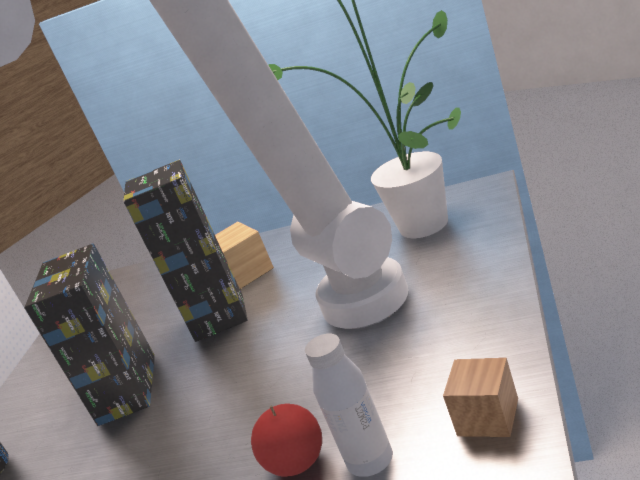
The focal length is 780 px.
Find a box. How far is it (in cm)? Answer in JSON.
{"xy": [92, 334], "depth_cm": 83.1}
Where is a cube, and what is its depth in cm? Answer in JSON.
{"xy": [244, 253], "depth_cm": 103.9}
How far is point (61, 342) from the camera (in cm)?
82.9
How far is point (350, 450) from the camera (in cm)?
66.1
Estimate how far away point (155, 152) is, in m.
1.446
